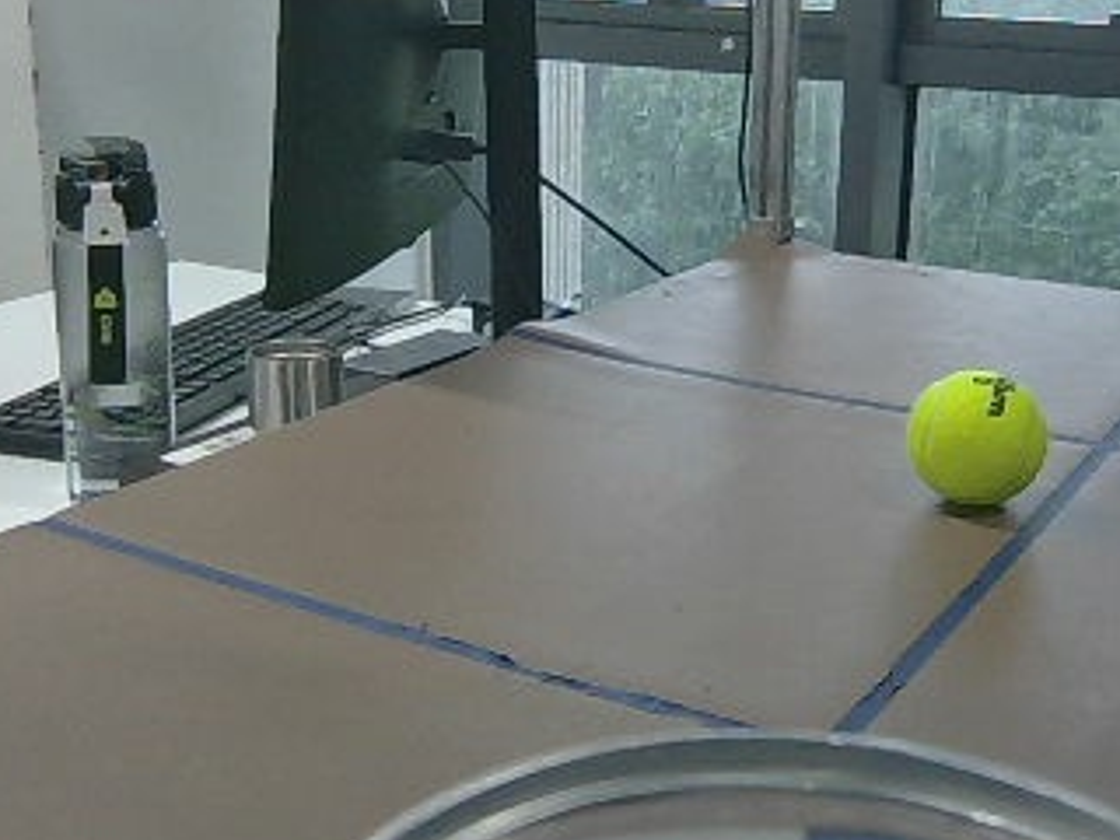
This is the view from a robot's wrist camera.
Q: Quick one: depth of the ball at (981, 421)?
A: approximately 77.8cm
Q: Tell me if the ball at (981, 421) is wider than 3.1cm.
A: yep
